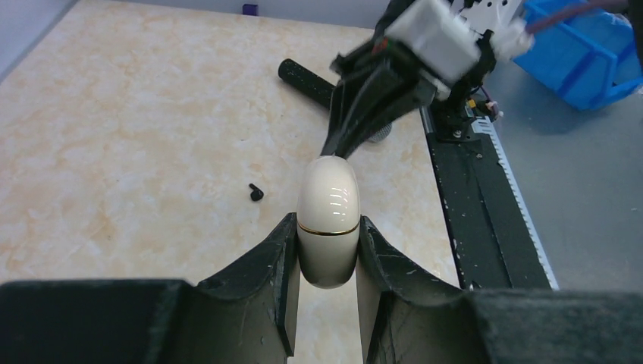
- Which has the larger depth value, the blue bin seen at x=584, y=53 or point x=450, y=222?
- the blue bin seen at x=584, y=53
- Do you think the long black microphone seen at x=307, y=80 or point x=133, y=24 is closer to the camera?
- the long black microphone seen at x=307, y=80
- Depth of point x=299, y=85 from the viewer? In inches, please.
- 22.6 inches
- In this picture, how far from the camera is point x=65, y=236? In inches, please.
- 15.4 inches
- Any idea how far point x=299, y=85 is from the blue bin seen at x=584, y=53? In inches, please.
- 20.6 inches
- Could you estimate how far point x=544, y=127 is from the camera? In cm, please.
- 61.1 centimetres
